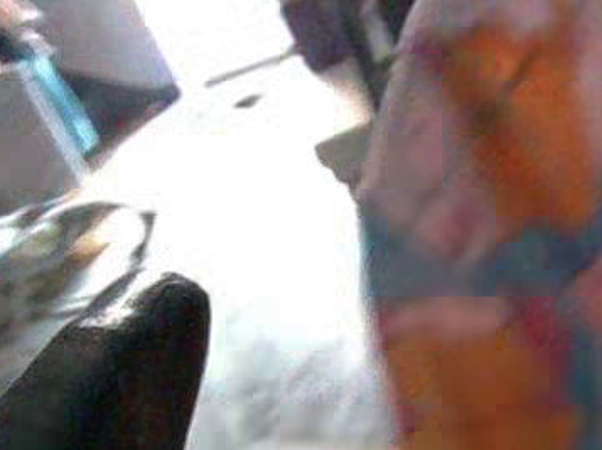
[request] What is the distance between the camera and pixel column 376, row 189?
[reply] I'd estimate 33.4 centimetres.
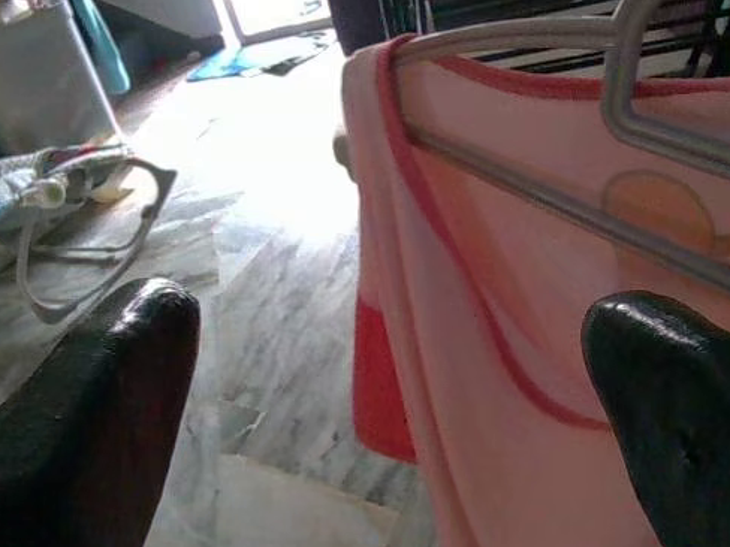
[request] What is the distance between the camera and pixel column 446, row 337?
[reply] I'd estimate 22.8 centimetres.
